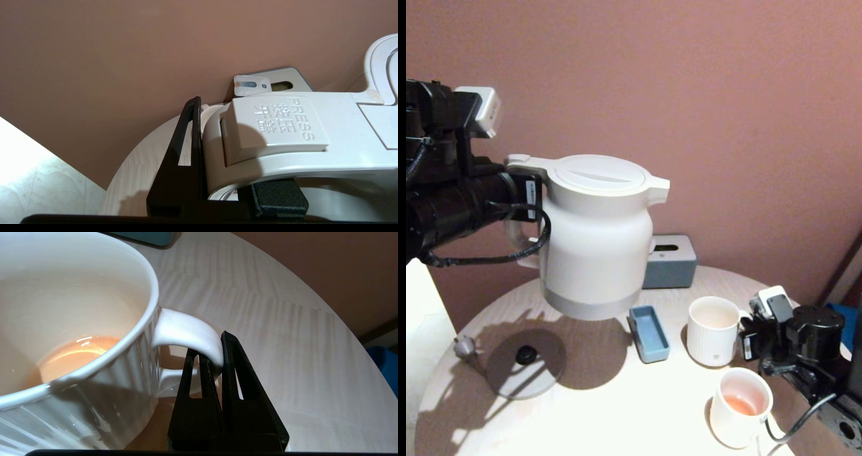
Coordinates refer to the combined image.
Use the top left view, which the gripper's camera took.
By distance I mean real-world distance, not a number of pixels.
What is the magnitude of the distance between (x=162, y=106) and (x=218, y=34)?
234mm

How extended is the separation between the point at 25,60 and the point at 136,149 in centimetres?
27.8

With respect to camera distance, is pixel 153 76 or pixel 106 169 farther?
pixel 106 169

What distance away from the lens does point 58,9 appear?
11.61 inches

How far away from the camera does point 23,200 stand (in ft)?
3.85

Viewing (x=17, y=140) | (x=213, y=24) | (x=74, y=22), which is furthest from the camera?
(x=17, y=140)

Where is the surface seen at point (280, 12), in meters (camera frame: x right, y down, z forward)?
(0.161, -0.205, 0.401)

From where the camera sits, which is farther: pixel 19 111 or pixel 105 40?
pixel 19 111

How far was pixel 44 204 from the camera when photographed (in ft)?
3.82

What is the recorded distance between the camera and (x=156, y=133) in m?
0.53

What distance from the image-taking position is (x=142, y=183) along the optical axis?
0.47m

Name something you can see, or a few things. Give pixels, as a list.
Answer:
- kettle (311, 149)

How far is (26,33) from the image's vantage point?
0.31m

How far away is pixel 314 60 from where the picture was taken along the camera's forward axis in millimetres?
552

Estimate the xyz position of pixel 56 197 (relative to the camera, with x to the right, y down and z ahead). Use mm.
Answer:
(-845, 493, 1181)

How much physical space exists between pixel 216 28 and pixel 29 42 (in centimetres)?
31.7

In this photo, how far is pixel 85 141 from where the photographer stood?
0.56 metres

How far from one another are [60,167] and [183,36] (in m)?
1.34
